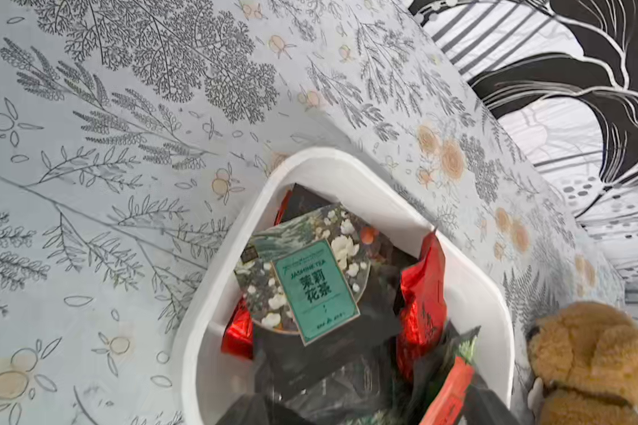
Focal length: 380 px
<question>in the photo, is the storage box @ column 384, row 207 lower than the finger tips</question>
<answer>No</answer>
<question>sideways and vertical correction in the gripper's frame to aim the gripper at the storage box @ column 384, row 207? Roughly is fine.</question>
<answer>Right 2 cm; down 4 cm</answer>
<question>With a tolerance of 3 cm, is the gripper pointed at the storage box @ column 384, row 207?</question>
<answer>No</answer>
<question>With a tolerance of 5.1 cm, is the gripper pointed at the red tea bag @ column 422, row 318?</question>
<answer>No</answer>
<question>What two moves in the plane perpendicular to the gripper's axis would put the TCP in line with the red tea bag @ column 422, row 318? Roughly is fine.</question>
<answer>Right 4 cm; down 9 cm</answer>
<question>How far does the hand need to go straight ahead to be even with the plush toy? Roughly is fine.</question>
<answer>21 cm</answer>
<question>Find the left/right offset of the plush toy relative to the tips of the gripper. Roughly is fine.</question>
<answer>Right 24 cm</answer>
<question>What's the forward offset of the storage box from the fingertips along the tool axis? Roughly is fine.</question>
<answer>17 cm</answer>
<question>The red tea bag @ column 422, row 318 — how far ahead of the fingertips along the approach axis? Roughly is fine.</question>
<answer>12 cm</answer>
